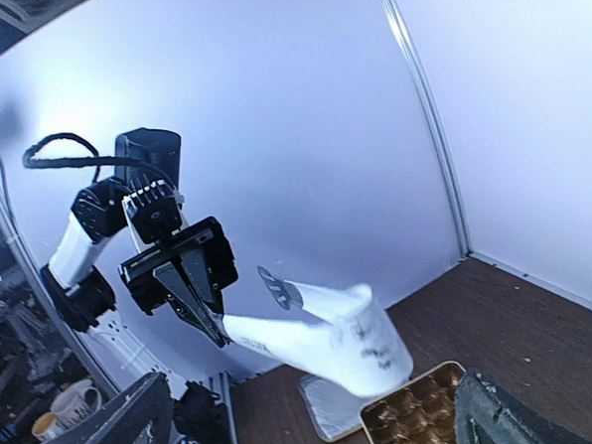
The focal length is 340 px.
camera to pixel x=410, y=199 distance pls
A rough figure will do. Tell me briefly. Looks like 81cm.
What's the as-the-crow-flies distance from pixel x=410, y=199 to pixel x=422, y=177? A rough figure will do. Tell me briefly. I get 6cm.
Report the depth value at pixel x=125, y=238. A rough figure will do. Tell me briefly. Roughly 67cm.
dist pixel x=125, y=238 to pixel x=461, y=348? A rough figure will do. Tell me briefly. Best guess: 73cm.
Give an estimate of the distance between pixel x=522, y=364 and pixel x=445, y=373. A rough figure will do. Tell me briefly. Around 15cm.
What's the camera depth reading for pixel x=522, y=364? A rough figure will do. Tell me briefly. 45cm.
